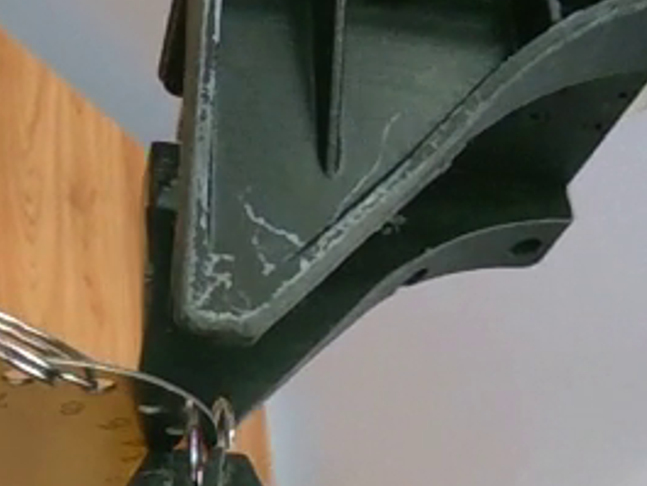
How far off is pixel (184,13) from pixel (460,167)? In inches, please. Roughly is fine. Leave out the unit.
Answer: 3
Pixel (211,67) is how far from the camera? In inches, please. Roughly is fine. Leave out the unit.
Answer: 7
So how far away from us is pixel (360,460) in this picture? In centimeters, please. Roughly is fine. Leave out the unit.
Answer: 95
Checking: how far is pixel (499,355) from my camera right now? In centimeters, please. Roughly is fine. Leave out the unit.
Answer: 93
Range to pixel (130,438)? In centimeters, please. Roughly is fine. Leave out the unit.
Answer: 15
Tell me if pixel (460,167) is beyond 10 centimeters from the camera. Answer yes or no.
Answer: yes
